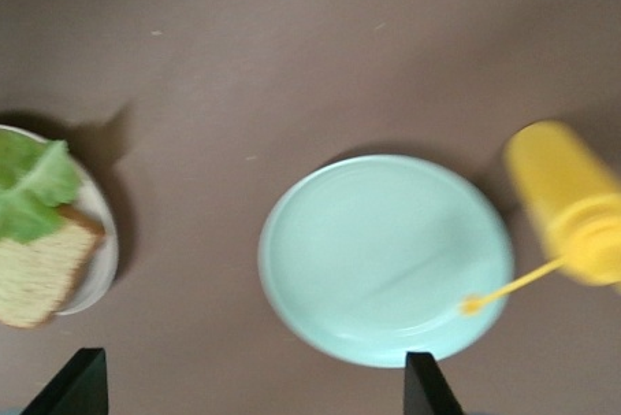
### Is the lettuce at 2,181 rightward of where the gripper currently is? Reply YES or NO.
NO.

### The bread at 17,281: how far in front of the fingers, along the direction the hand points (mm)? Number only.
331

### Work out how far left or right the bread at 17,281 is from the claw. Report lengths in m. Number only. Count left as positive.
+0.251

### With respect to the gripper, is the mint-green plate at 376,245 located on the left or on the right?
right

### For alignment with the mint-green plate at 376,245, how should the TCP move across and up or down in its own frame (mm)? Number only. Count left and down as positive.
(-81, +33)

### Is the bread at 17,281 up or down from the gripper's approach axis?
down

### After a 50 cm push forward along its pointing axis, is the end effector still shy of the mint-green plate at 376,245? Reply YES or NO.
NO.

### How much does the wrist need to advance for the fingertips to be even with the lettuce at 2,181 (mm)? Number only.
291

